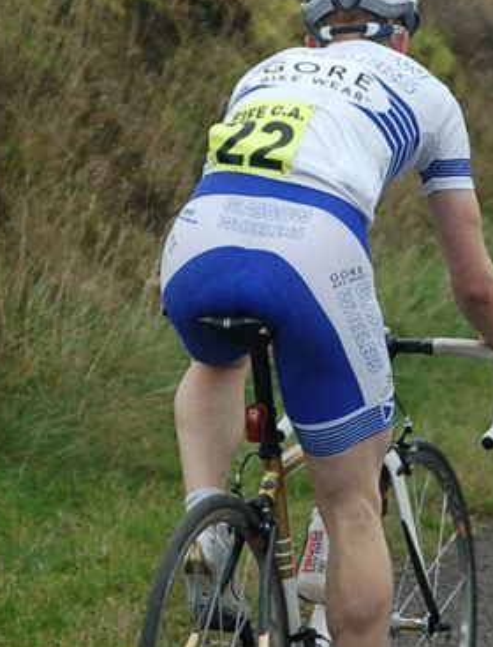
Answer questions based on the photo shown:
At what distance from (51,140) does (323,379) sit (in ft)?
36.0

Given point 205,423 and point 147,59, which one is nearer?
point 205,423

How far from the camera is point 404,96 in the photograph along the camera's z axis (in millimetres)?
7962

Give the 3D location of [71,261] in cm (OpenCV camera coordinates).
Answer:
(-81, -28, 1674)

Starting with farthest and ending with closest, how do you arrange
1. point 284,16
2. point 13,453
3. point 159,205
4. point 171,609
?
point 284,16, point 159,205, point 13,453, point 171,609

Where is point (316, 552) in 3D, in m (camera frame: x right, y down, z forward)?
(0.16, 0.53, 8.41)

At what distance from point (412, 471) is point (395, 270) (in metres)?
11.8

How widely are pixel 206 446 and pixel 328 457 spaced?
1.35 feet

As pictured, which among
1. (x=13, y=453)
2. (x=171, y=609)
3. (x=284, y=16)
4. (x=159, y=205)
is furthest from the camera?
(x=284, y=16)

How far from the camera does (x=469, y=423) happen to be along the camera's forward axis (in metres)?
17.3

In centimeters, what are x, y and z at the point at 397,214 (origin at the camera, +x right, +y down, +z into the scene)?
(96, -69, 2311)

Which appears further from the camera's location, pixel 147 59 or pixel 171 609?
pixel 147 59

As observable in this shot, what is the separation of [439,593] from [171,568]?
2.53 meters

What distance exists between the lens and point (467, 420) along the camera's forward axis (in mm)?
17482

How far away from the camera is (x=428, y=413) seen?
17.7 m

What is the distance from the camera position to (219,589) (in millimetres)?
7573

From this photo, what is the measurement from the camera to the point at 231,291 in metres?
7.47

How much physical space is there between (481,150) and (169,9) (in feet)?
16.1

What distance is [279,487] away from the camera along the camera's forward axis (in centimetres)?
794

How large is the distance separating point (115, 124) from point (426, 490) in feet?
35.2

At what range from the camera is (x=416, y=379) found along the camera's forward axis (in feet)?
61.0

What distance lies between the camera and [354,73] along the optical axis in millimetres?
7908

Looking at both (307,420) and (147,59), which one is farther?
(147,59)
